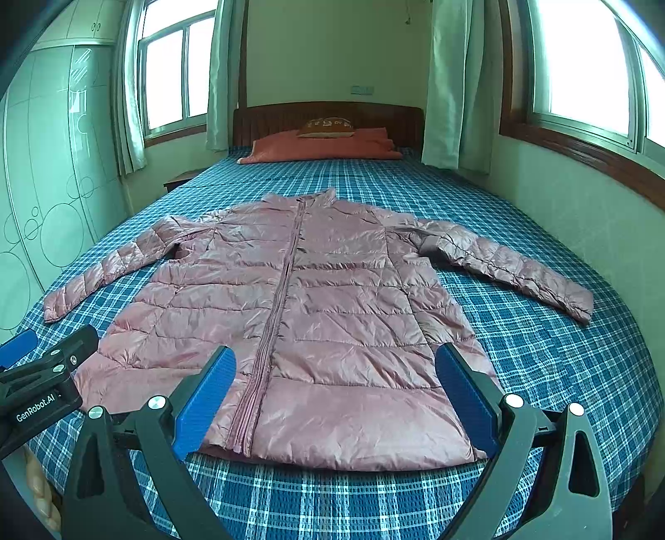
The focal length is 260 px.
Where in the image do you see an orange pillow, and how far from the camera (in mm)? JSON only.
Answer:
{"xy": [324, 145], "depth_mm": 1321}

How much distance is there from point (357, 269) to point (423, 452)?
0.28 m

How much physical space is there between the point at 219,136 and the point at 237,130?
16.2 cm

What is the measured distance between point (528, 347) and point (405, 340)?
0.19 metres

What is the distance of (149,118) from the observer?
140.8 centimetres

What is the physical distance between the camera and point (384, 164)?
1207 mm

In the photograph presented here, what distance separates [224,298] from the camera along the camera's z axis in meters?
0.32

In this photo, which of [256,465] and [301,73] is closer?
[256,465]

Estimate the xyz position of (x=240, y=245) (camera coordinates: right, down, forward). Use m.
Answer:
(-0.172, -0.054, 0.436)

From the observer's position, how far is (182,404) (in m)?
0.07

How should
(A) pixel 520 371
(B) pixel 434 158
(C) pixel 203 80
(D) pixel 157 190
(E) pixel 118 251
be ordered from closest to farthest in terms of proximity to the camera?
(A) pixel 520 371
(E) pixel 118 251
(B) pixel 434 158
(C) pixel 203 80
(D) pixel 157 190

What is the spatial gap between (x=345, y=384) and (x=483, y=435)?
16.8cm

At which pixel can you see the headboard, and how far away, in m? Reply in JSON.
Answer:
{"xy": [328, 111], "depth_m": 1.505}

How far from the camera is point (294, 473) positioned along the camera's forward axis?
0.16m

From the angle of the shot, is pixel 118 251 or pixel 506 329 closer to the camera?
pixel 506 329

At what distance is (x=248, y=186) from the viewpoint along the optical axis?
0.88 meters

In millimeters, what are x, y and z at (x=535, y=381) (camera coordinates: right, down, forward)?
(249, 133, 220)

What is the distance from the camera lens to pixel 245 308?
0.30 metres

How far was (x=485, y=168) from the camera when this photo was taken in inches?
35.71
